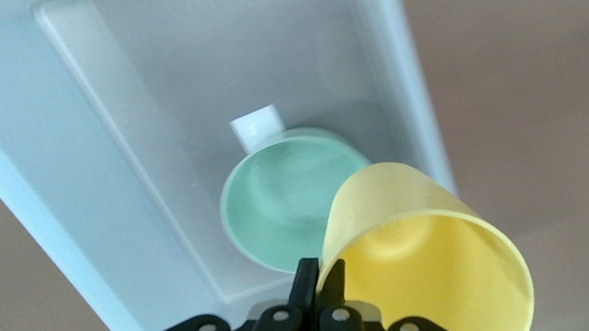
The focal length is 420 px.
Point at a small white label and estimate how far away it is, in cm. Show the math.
Position in the image: (257, 124)
Edges: (237, 138), (280, 117)
Size in pixels = sqrt((280 - 237)^2 + (138 - 117)^2) = 48 px
Actual size: about 3.9 cm
Depth = focal length * actual size / size in pixels = 420 * 3.9 / 48 = 34.1 cm
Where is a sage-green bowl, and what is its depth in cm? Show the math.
Position in the image: (279, 197)
Edges: (252, 259), (318, 130)
Size in pixels = sqrt((318 - 252)^2 + (259 - 130)^2) = 145 px
Actual size: about 11.7 cm
Depth = focal length * actual size / size in pixels = 420 * 11.7 / 145 = 33.9 cm
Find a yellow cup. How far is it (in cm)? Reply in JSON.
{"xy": [430, 277], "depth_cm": 21.9}
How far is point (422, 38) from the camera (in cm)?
31.6
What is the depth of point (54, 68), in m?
0.307
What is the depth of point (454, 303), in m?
0.201
